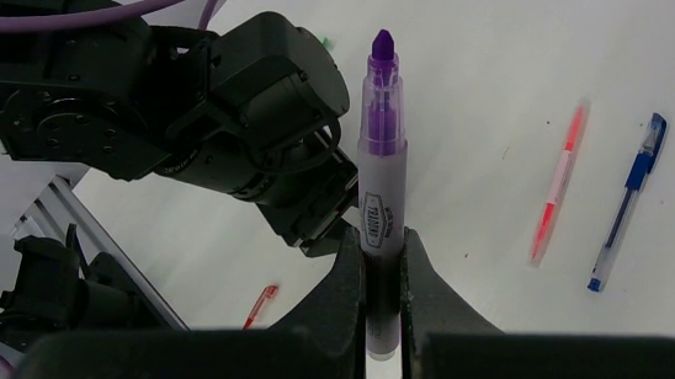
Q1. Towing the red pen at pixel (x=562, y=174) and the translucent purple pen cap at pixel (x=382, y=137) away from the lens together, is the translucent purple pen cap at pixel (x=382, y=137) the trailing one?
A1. yes

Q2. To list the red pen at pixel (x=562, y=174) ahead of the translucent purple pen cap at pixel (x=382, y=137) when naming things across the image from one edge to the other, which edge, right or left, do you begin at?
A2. right

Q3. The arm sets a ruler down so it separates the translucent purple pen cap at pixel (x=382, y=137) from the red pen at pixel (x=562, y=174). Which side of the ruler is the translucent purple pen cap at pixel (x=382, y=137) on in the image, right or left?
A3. left

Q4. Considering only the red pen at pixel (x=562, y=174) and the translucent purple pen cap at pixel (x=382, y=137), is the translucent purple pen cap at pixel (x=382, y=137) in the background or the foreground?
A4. the foreground

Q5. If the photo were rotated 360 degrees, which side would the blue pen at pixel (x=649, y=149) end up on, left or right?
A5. right

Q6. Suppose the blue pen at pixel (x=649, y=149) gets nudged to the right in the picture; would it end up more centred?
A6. no

